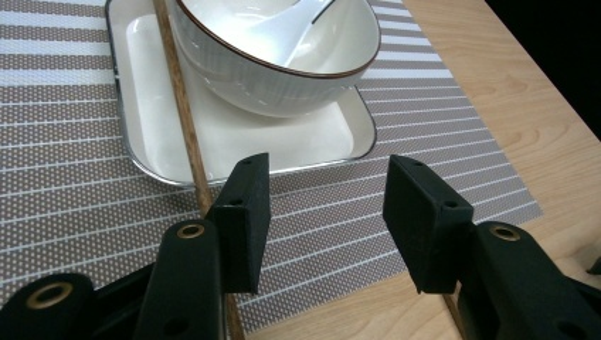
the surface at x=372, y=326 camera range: 0.162m
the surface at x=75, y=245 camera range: 0.134m
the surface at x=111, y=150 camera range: 0.159m
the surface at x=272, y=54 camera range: 0.188m
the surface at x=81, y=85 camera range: 0.170m
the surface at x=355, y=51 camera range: 0.189m
